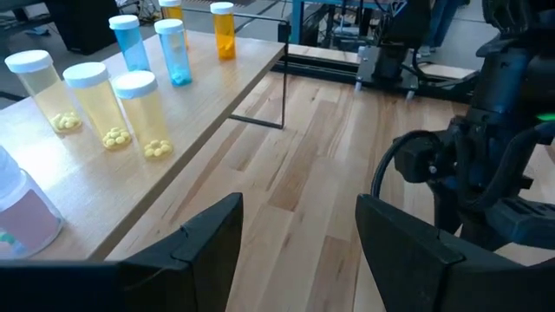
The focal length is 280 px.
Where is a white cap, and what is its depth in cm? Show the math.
Location: (135, 83)
Endpoints: (114, 89), (155, 79)
Size in the image = √((155 − 114)² + (89 − 79)²) = 42 px
Real size ≈ 2.5 cm
Depth = focal length × real size ÷ size in the image = 280 × 2.5 ÷ 42 = 16.7 cm
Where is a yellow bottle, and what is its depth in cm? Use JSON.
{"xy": [228, 38], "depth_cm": 34.2}
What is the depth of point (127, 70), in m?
0.328
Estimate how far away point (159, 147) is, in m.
0.215
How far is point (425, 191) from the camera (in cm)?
38.4
